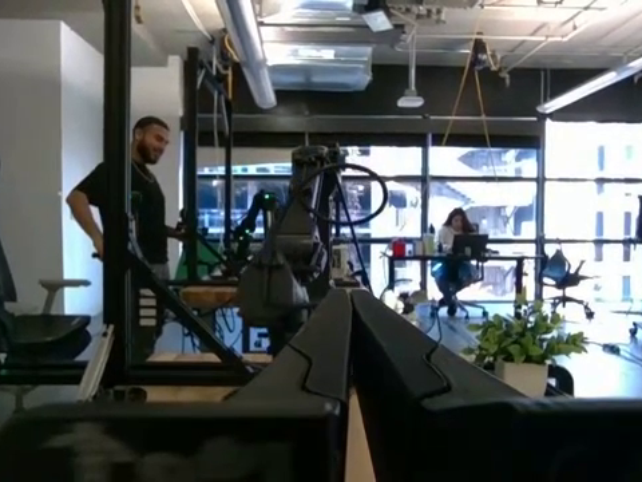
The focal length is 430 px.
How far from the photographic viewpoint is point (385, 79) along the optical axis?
4.654m

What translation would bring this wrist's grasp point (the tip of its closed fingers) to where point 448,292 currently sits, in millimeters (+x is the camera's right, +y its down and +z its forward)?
(1268, 498, 4281)

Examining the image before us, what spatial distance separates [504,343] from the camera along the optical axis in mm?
688

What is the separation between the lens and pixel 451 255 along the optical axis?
13.955ft

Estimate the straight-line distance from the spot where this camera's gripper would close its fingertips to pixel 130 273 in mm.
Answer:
749

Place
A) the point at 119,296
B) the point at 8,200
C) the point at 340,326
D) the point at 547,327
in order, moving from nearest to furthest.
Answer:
1. the point at 340,326
2. the point at 547,327
3. the point at 119,296
4. the point at 8,200

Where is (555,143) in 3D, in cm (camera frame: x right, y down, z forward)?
(251.9, -104.2, 467.0)

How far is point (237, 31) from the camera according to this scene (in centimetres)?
292.2

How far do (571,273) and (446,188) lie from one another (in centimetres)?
161.1

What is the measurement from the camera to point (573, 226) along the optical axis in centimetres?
467.0

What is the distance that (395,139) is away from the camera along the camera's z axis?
4678mm

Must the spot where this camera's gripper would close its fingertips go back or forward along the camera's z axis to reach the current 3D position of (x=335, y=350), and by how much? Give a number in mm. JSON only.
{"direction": "back", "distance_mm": 35}

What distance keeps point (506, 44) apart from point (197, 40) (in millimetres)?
2966

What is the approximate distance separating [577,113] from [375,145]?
86.64 inches

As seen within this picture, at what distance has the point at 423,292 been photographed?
14.759 ft

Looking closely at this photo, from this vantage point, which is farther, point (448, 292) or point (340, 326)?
point (448, 292)

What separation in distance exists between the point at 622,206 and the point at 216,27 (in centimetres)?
451.1

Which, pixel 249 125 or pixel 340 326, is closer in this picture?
pixel 340 326

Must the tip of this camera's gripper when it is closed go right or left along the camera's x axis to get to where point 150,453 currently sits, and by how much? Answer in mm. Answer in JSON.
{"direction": "left", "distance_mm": 23}

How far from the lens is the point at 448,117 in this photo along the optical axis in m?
4.668

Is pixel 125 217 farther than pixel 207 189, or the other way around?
pixel 207 189

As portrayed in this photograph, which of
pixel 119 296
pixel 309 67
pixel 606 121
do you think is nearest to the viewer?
pixel 119 296

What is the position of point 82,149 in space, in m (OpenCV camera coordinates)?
(-2.092, -0.802, 3.779)

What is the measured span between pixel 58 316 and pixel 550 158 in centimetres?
471.3

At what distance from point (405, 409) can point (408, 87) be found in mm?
4769

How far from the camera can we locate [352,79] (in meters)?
4.379

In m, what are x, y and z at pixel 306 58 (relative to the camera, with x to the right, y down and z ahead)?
(-0.129, -1.639, 3.899)
